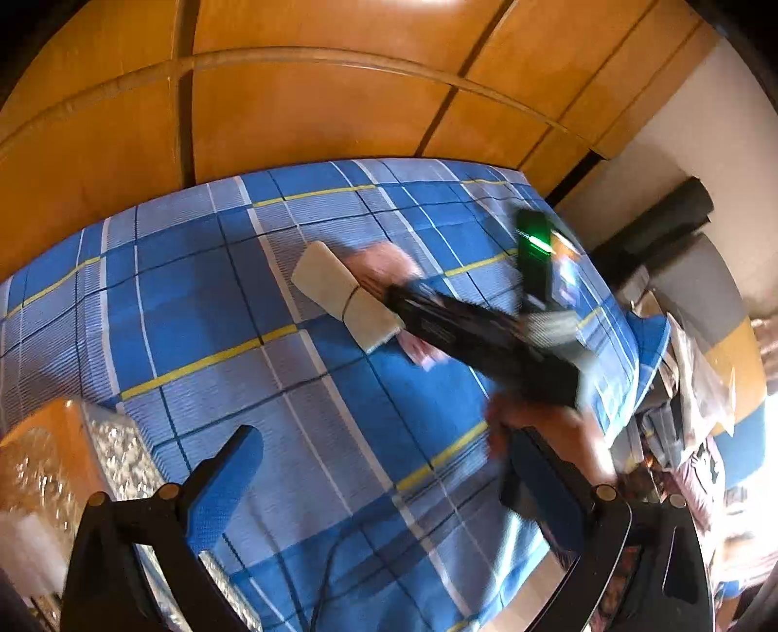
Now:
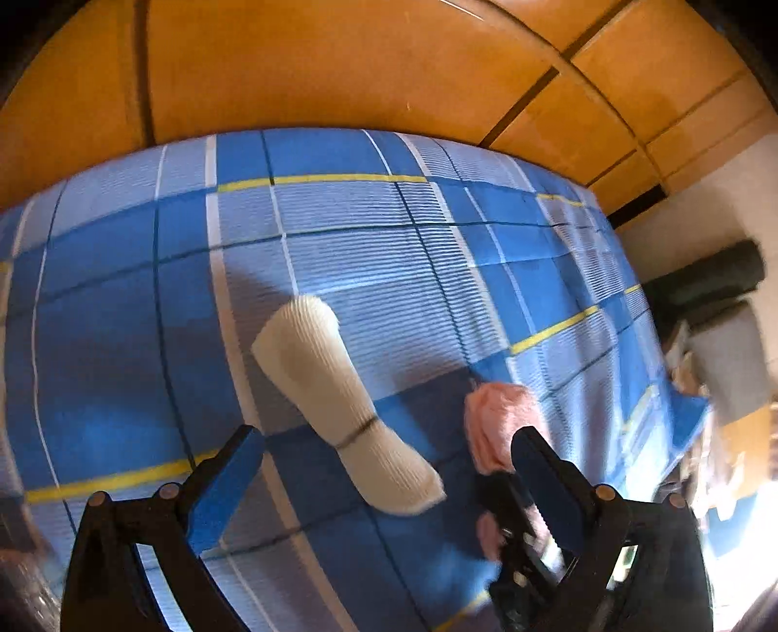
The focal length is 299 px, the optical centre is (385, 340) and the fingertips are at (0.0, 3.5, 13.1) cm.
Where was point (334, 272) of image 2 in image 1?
[329, 241]
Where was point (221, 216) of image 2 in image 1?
[259, 219]
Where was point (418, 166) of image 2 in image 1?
[369, 178]
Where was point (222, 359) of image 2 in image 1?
[276, 287]
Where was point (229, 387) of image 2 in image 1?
[281, 299]
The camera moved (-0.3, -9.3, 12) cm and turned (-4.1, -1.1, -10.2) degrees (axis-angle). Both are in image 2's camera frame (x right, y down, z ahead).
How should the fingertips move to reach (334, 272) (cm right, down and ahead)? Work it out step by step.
In image 1: (329, 241)
Lens distortion: too large to triangulate
Depth ~ 16.9 cm
Right of the camera = (x - centre x) * depth / focal length = (334 - 385) * 16.9 / 299 = -2.9 cm
Down from the camera = (y - centre y) * depth / focal length = (272 - 340) * 16.9 / 299 = -3.8 cm
From the fingertips = (right, down, depth) - fingertips = (-2.9, -3.8, 16.9) - (0.0, 3.5, 13.1) = (-2.9, -7.3, 3.8) cm
Is that point where the fingertips would close? no
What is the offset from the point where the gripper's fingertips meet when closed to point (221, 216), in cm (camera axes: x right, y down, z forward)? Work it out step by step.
In image 1: (259, 219)
Lens distortion: too large to triangulate
Depth ~ 14.7 cm
Right of the camera ~ -9.8 cm
Down from the camera ~ -7.3 cm
From the fingertips = (right, down, depth) - fingertips = (-9.8, -7.3, 14.7) - (0.0, 3.5, 13.1) = (-9.8, -10.8, 1.6) cm
Is that point where the fingertips would close? no
